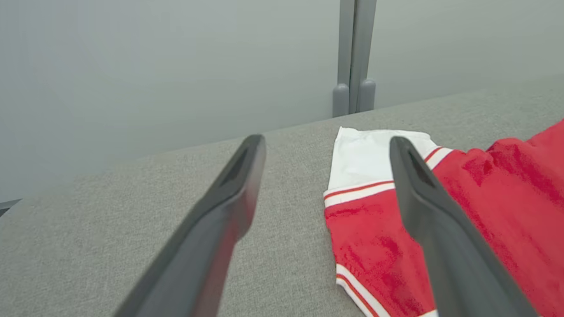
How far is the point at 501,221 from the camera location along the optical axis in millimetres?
288

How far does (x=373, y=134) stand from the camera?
391 millimetres

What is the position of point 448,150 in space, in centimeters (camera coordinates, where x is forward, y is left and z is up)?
(32.8, -18.5, 0.8)

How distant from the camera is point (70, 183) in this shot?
0.407 meters

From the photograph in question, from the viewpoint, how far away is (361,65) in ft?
2.278

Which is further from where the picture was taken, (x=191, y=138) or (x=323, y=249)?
(x=191, y=138)

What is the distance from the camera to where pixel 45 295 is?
299mm

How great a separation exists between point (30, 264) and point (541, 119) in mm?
629

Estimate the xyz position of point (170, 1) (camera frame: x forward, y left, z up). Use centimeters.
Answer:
(53.2, 19.2, 27.1)

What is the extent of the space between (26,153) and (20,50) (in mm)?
239

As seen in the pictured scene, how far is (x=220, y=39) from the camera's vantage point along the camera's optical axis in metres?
0.593

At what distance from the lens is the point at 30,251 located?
0.338 m

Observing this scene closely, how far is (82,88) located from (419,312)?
662 mm

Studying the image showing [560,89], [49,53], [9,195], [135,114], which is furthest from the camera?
[9,195]

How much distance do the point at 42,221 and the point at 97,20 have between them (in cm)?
35.0

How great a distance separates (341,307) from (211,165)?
0.721 feet

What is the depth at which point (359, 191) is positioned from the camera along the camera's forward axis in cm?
32.0

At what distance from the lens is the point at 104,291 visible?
293 millimetres

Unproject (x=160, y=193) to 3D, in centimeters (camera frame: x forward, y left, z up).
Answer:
(36.7, 13.4, -3.7)

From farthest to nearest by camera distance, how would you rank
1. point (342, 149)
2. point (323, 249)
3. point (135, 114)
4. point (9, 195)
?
point (9, 195), point (135, 114), point (342, 149), point (323, 249)

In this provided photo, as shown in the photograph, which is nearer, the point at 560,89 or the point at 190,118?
the point at 560,89

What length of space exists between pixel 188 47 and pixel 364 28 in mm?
360

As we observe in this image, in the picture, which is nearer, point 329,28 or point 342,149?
point 342,149
